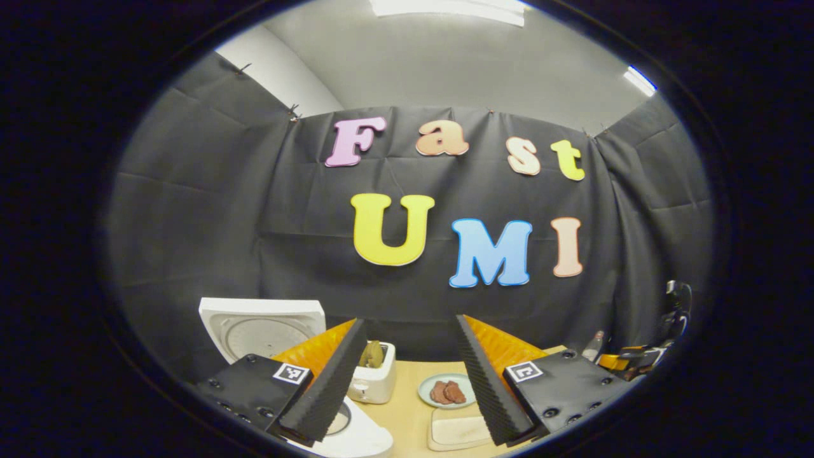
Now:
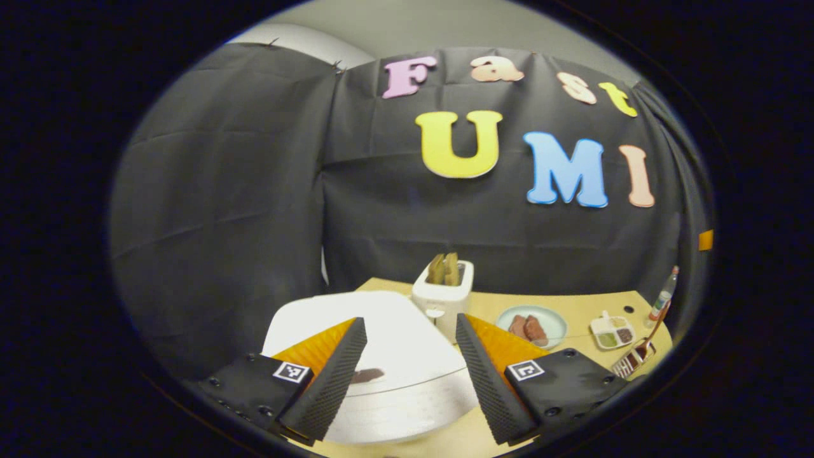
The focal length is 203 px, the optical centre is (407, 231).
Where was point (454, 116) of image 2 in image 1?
[388, 199]
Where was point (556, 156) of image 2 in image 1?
[482, 243]
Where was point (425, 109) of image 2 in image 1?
[362, 186]
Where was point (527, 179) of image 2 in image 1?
[451, 265]
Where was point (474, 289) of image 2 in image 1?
[399, 362]
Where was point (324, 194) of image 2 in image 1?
[260, 261]
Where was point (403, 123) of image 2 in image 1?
[340, 199]
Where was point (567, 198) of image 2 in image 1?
[488, 281]
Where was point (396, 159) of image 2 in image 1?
[329, 239]
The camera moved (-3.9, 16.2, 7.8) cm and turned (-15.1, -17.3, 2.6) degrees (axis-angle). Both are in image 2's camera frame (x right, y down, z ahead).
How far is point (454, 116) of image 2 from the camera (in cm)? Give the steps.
Same point in image 1: (388, 199)
Lens distortion: too large to triangulate
Depth by eye ≈ 71.3 cm
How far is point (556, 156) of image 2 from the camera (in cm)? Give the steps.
Same point in image 1: (482, 243)
Lens distortion: too large to triangulate
Depth by eye ≈ 58.5 cm
